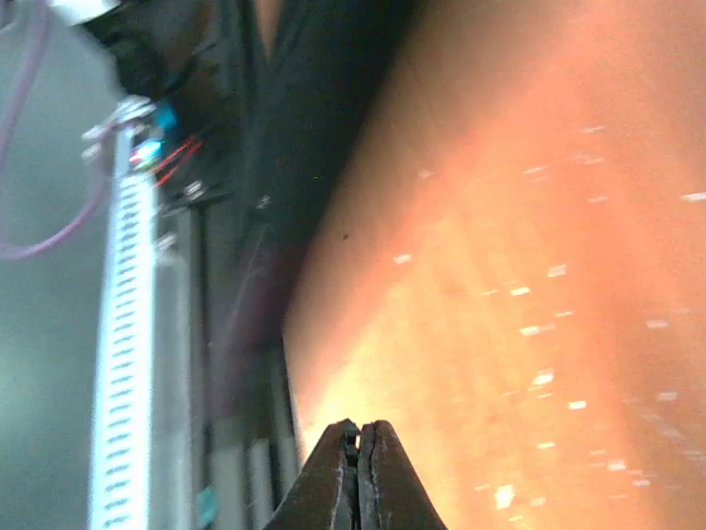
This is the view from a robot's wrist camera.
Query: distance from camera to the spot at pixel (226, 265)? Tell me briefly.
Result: 0.411 m, roughly.
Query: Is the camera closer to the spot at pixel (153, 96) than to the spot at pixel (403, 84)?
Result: Yep.
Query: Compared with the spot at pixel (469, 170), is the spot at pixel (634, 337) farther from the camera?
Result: Nope.
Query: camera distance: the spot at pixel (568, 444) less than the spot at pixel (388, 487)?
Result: Nope.
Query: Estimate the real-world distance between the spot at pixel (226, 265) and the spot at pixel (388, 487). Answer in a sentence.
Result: My estimate is 0.364 m.
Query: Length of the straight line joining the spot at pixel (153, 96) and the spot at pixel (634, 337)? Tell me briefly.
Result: About 0.402 m, straight-line.
